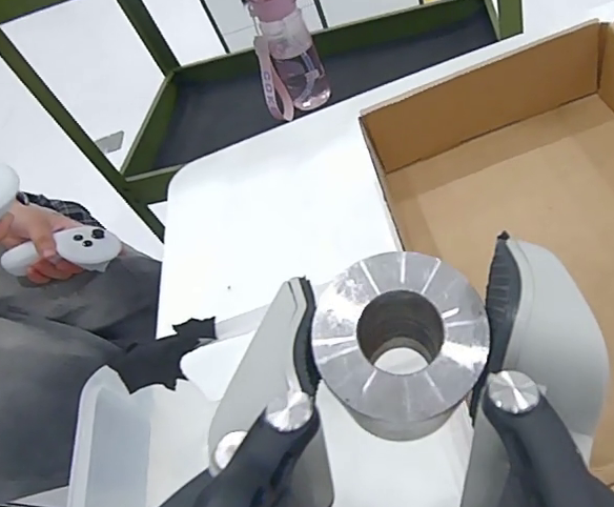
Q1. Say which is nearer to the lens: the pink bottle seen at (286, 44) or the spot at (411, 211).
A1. spot at (411, 211)

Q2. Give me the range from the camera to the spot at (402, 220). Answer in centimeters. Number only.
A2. 41

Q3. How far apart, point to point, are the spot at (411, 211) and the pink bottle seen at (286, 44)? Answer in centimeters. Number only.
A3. 54

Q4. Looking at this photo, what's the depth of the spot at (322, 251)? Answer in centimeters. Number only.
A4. 43

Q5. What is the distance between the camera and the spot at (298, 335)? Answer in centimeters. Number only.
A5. 11

